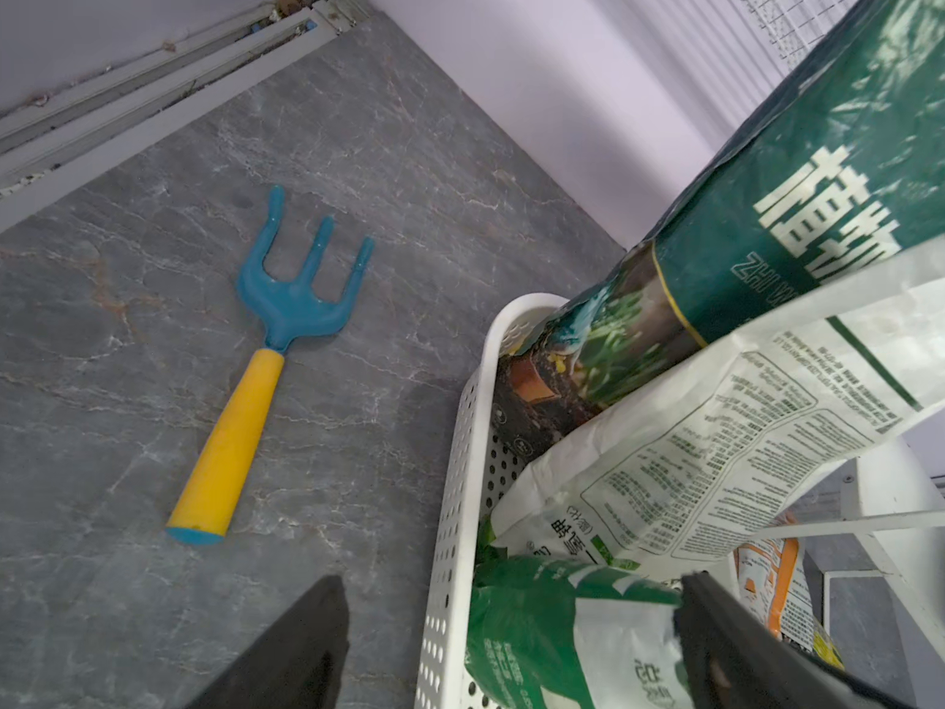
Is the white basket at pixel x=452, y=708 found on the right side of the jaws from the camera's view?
no

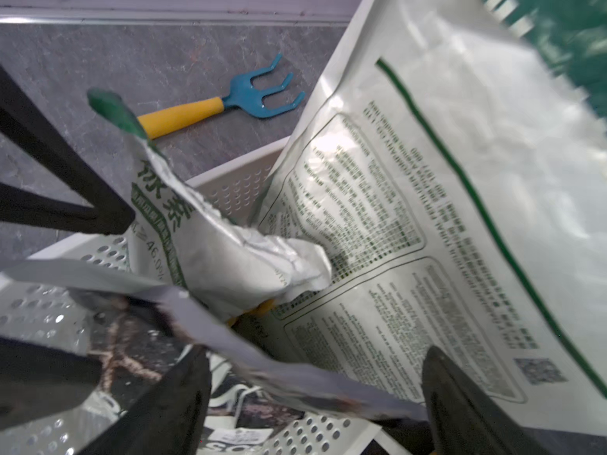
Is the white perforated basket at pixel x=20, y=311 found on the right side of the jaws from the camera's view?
no

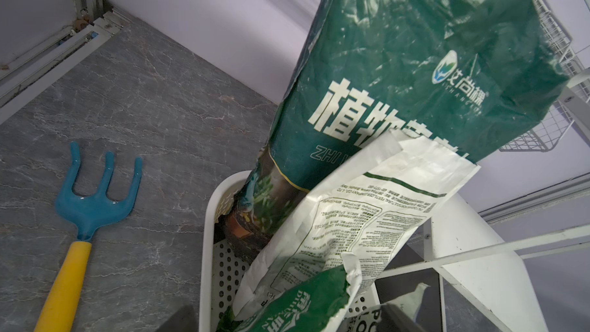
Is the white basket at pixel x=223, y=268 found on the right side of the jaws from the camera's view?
no

